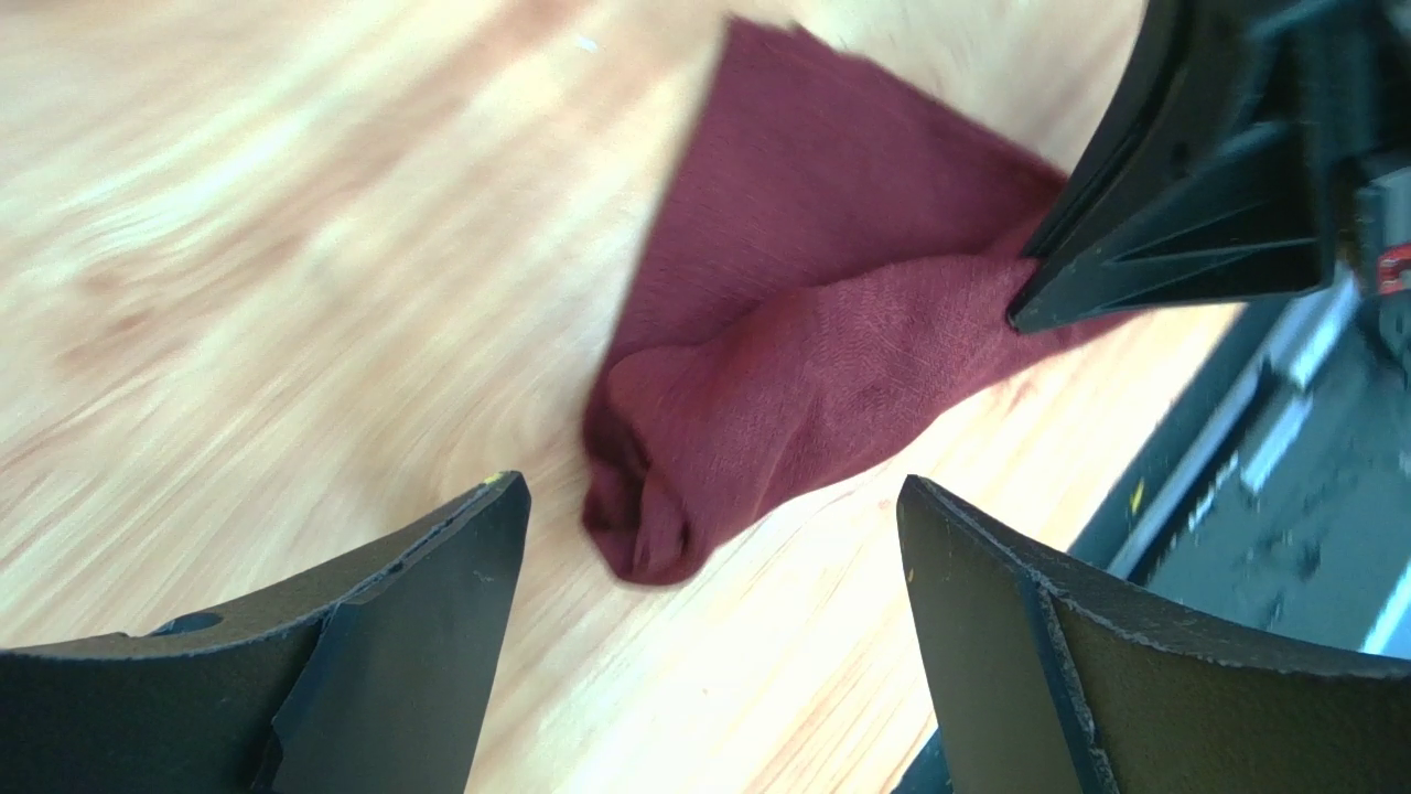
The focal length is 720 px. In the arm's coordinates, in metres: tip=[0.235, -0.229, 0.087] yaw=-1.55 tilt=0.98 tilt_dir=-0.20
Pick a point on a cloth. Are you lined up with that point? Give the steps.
Cloth: at (908, 268)
Where the gripper would land if it went straight down: (663, 485)
Offset right in the picture ≈ 0.078 m
Offset up in the picture ≈ 0.066 m
Picture right, in the arm's axes = (cos(yaw), sin(yaw)) = (cos(-1.55), sin(-1.55)) = (0.021, -1.000)
Picture up, in the arm's axes = (-sin(yaw), cos(yaw)) = (1.000, 0.021)
Move = offset right * picture right + offset up * picture up = 0.078 * (0.021, -1.000) + 0.066 * (1.000, 0.021) = (0.068, -0.077) m
Goal = tip + move = (0.235, -0.229) + (0.068, -0.077) = (0.303, -0.306) m
Distance to move = sqrt(0.068^2 + (-0.077)^2) = 0.103 m
Lined up (within 0.02 m)? 0.103 >= 0.02, so no
